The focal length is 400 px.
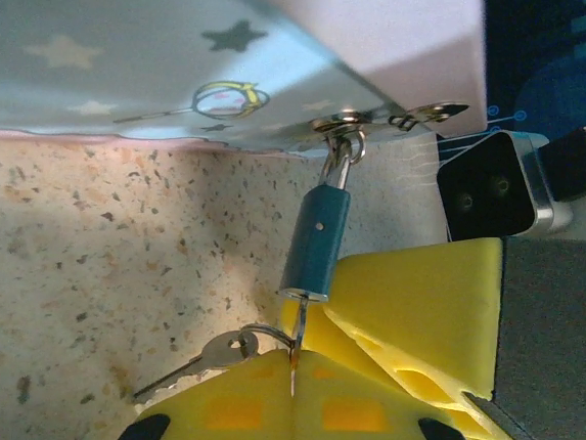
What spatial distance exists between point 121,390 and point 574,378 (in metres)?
0.096

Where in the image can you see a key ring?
(267,331)

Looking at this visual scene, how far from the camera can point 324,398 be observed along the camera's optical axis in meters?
0.069

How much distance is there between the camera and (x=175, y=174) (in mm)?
105

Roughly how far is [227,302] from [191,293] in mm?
16

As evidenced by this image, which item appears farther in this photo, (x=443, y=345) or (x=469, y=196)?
(x=469, y=196)

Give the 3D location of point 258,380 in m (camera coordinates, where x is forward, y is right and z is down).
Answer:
(0.075, -0.007, 0.031)

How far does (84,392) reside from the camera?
75 mm

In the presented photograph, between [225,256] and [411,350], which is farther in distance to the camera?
[225,256]

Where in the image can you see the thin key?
[299, 326]

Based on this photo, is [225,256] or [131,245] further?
[225,256]

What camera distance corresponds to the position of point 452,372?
7.8 centimetres

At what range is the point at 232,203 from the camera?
0.415ft

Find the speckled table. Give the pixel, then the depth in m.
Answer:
(83, 270), 0.078 m

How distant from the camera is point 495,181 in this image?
0.514ft

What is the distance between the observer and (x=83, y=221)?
80 millimetres

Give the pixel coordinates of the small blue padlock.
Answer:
(316,239)

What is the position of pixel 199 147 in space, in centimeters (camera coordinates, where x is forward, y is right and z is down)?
(11.1, -2.6, -2.0)

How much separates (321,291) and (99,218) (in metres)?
0.050

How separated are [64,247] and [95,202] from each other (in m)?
0.012

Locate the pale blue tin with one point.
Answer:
[114, 55]

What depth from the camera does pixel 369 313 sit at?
8.9cm
